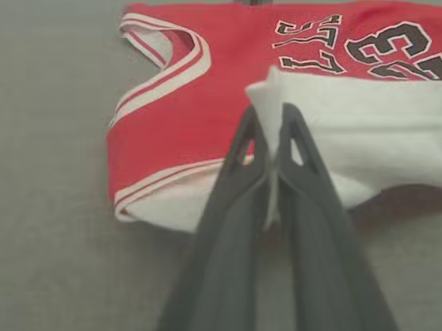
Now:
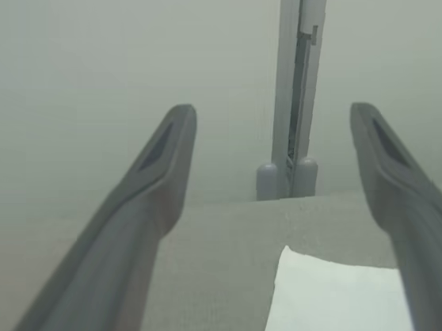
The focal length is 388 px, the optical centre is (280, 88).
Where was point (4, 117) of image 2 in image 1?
out of view
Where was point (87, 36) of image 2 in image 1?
out of view
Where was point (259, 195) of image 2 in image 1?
hidden
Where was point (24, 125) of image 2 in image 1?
out of view
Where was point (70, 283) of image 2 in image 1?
on the gripper
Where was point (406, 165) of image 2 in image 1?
on the gripper
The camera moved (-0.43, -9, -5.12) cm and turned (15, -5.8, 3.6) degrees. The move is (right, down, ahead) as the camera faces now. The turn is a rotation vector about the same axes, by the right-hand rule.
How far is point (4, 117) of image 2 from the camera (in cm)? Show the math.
Match in image 1: out of view, so can't triangulate
Depth ≈ 62.2 cm
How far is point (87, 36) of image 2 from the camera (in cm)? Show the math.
Match in image 1: out of view, so can't triangulate
Depth ≈ 59.3 cm
